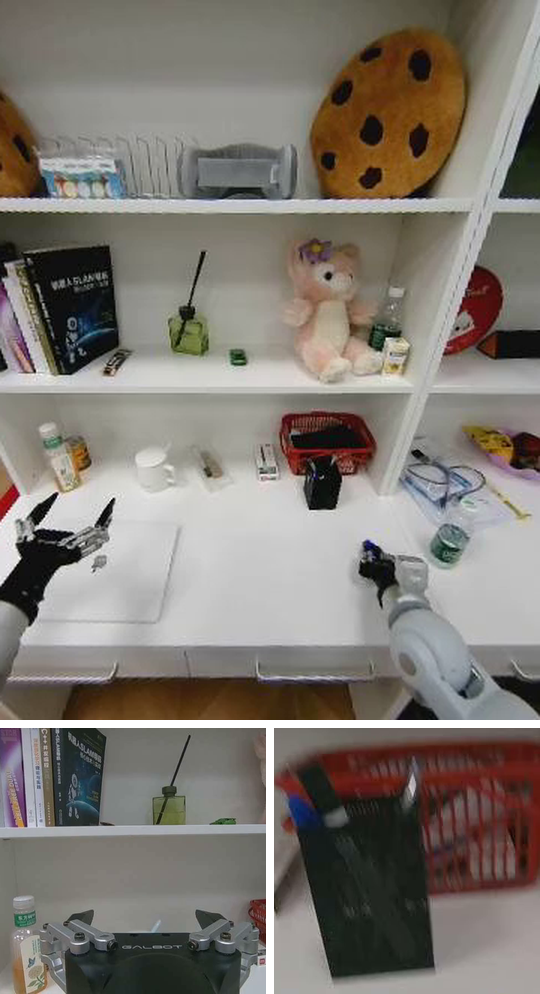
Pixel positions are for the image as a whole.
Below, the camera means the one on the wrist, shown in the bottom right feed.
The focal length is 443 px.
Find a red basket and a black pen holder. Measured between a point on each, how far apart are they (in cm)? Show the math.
Red basket: at (490, 815), depth ≈ 36.7 cm
Black pen holder: at (365, 883), depth ≈ 27.1 cm
Difference across the image ≈ 10.3 cm
Depth difference = 36.7 − 27.1 = 9.6 cm
Total distance = √(difference across the image² + depth difference²) = √(10.3² + 9.6²) = 14.1 cm
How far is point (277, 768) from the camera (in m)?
0.496
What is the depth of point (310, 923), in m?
0.376
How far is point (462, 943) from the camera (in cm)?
33.9
